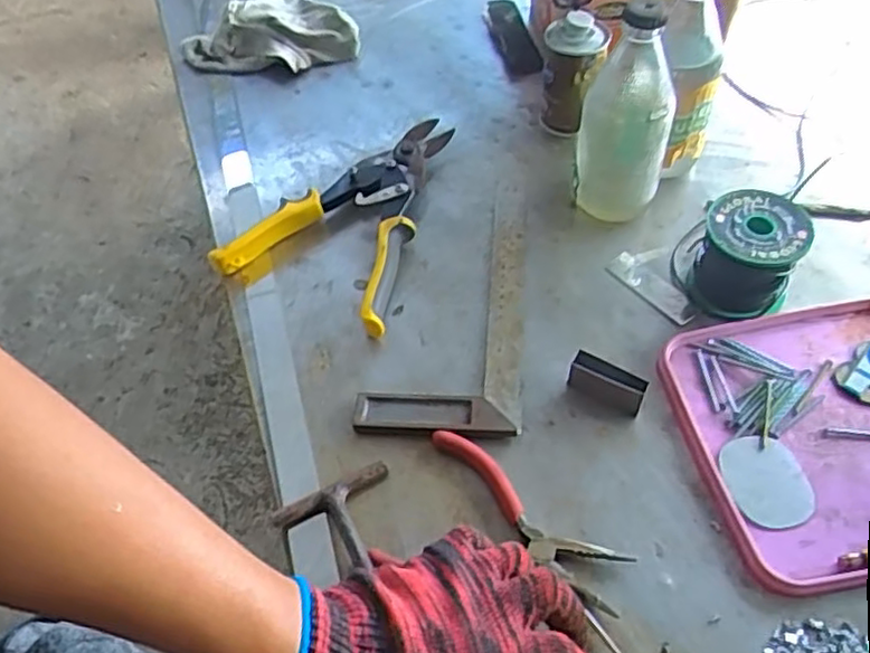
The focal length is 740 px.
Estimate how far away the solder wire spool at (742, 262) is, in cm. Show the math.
Opposite edges: (775, 193), (706, 315)
Physical size ≈ 10.3 cm
Size in pixels = √((775 - 706)² + (315 - 193)²) = 140 px
Depth = focal length × physical size / size in pixels = 740 × 10.3 / 140 = 54.4 cm
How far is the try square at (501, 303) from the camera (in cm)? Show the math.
Opposite edges: (501, 183), (496, 437)
Physical size ≈ 19.5 cm
Size in pixels = √((501 - 496)² + (437 - 183)²) = 254 px
Depth = focal length × physical size / size in pixels = 740 × 19.5 / 254 = 56.8 cm
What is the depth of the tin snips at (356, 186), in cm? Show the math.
Opposite edges: (454, 128), (366, 331)
Physical size ≈ 18.7 cm
Size in pixels = √((454 - 366)² + (331 - 128)²) = 221 px
Depth = focal length × physical size / size in pixels = 740 × 18.7 / 221 = 62.6 cm
